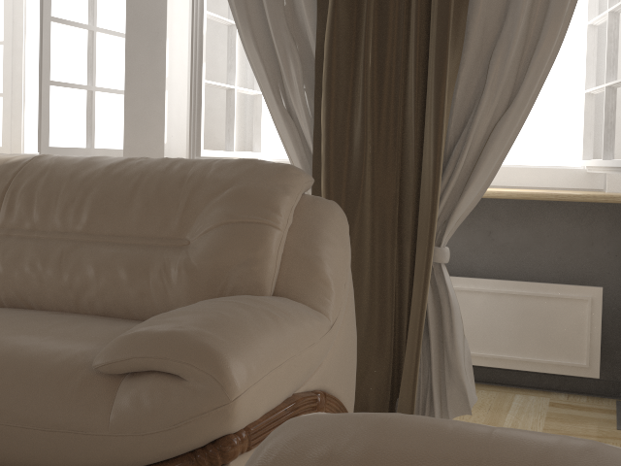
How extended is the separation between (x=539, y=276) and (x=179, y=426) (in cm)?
219

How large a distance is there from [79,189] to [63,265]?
246 mm

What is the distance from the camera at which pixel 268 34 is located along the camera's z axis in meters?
3.11

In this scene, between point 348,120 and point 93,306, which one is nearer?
point 93,306

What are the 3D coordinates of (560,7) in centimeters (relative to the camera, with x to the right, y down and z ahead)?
(79, -72, 272)

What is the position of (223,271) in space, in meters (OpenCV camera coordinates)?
(-0.23, 0.10, 2.25)

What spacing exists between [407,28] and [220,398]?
1.63 m

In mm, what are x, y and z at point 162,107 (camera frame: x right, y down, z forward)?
(-628, -533, 3610)

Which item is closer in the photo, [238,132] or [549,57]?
[549,57]

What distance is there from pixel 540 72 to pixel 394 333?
3.25ft

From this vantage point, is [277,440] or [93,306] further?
[93,306]

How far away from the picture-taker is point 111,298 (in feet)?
7.64

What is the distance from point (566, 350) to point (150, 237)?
1.81 m

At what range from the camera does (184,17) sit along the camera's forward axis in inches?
147

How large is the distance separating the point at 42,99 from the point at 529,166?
2.06 meters

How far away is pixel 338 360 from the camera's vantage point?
2.37 meters

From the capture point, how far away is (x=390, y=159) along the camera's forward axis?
290 cm

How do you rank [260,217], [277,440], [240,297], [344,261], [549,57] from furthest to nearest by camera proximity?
[549,57]
[344,261]
[260,217]
[240,297]
[277,440]

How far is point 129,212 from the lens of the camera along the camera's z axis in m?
2.42

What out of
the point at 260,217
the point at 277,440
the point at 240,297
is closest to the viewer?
the point at 277,440

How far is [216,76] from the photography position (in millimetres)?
3915

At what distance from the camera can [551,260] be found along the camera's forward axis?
3496 millimetres

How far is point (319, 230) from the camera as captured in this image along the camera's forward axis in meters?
2.41
